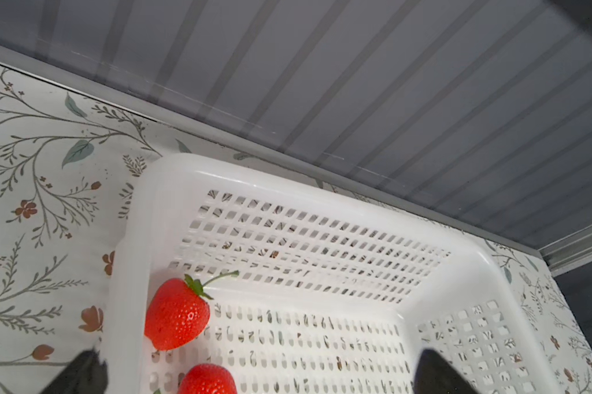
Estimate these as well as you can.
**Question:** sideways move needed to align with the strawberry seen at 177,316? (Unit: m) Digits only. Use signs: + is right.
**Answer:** -0.051

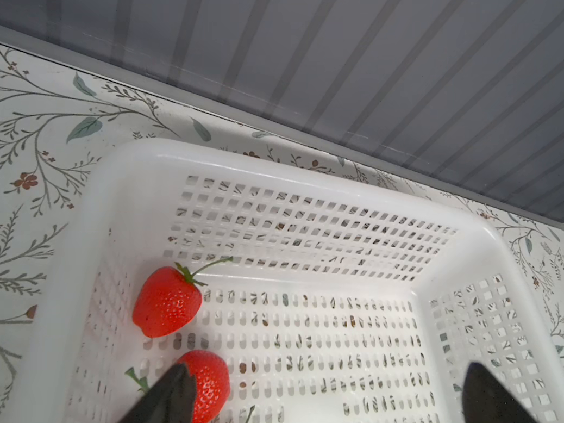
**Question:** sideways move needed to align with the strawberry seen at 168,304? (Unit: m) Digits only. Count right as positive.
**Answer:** -0.104

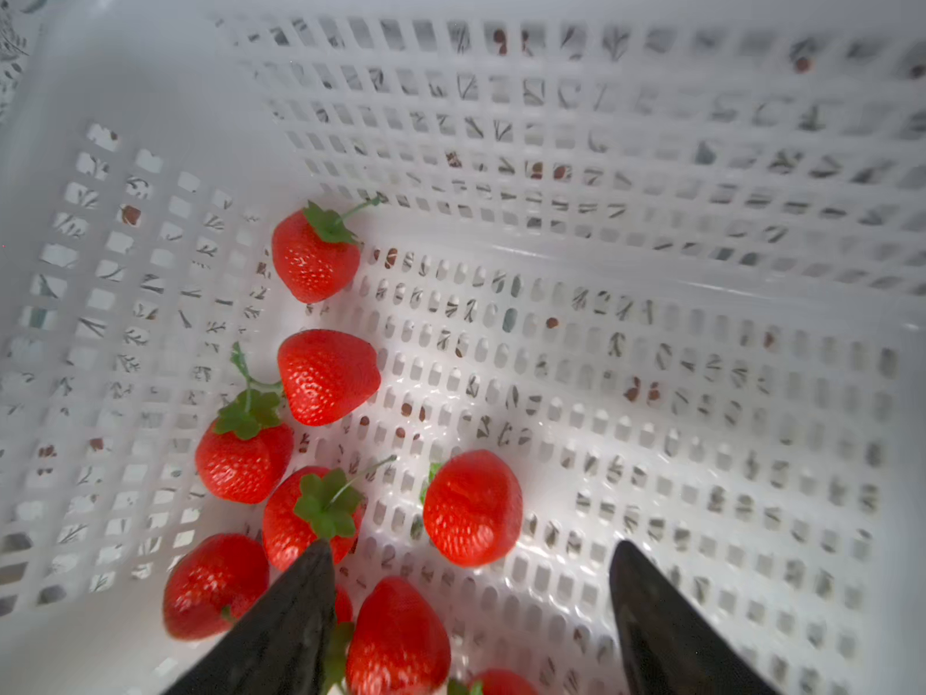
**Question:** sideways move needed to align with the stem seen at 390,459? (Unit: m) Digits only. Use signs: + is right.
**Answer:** -0.042

